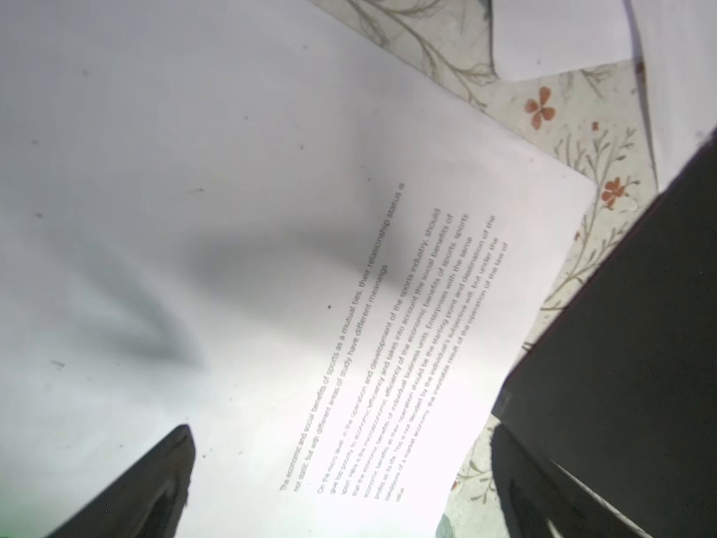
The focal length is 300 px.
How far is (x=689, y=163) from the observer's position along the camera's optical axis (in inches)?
6.13

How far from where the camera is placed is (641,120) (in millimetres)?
143

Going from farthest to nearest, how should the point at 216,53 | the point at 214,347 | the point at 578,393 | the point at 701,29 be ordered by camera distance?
the point at 578,393 > the point at 701,29 > the point at 214,347 > the point at 216,53

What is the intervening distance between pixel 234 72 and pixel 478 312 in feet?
0.442

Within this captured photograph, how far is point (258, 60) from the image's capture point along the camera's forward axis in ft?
0.314

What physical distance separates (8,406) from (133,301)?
0.188ft

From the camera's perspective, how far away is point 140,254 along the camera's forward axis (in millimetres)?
101

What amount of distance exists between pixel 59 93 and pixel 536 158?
6.72 inches

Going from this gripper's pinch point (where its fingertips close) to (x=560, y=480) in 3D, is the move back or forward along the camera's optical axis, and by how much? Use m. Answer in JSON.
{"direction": "back", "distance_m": 0.021}

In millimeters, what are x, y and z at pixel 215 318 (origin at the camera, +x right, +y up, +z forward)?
(-56, -18, 114)

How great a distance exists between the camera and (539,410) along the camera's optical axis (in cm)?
17.3

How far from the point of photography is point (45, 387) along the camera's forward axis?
0.103 metres

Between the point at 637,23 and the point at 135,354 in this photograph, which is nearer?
the point at 135,354

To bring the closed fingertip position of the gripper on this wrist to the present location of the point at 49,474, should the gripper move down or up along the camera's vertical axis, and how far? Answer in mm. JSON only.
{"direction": "down", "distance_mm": 24}

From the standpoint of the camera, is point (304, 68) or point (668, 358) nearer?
point (304, 68)

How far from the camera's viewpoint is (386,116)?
112mm

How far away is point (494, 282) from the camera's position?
14.5cm

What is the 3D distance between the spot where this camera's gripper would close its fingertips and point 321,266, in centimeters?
5.9

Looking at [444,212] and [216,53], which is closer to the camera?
[216,53]

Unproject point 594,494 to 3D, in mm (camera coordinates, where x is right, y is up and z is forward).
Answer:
(157, -141, 212)

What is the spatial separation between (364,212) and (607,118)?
0.114 m

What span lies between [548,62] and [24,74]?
177 mm

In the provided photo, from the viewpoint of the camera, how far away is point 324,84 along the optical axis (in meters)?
0.103

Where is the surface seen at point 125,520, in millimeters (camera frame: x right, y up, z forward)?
(-51, -51, 62)

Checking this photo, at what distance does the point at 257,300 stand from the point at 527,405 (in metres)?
0.153

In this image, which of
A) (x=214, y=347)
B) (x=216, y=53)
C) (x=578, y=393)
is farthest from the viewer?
(x=578, y=393)

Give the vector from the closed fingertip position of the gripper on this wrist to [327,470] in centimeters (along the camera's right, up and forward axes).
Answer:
(-0.9, -4.2, 5.4)
